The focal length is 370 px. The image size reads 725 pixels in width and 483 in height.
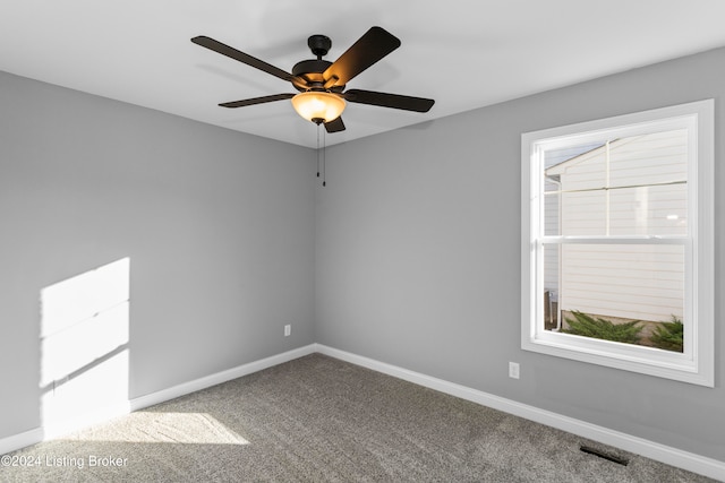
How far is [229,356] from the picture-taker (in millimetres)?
3721

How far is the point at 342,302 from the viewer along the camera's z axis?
14.1 feet

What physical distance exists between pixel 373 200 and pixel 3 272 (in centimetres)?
299

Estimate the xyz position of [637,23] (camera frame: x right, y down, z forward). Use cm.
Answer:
(142, -113, 194)

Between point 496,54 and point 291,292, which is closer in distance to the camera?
point 496,54

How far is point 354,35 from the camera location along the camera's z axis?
204 cm

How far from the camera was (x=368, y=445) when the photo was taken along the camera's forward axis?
257 cm

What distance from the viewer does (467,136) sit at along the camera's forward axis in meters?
3.26

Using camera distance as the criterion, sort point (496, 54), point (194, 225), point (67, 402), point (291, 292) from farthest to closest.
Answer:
point (291, 292)
point (194, 225)
point (67, 402)
point (496, 54)

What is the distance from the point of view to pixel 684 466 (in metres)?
2.28

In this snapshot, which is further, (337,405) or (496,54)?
(337,405)

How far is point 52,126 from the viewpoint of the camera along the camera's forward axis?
266cm

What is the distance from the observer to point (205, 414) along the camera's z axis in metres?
2.99

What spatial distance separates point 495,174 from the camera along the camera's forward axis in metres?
3.10

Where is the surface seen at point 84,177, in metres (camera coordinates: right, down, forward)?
(-2.09, -0.49, 2.81)

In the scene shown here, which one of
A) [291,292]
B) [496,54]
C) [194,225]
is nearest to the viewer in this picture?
[496,54]

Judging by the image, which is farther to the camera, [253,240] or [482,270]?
[253,240]

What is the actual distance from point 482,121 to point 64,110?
3.21 metres

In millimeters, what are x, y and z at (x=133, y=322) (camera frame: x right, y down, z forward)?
(-1879, 668, 3061)

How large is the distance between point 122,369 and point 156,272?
0.81 metres

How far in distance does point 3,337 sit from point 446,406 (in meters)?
3.23

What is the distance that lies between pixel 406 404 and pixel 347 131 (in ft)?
8.74

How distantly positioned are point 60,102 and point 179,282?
1611mm
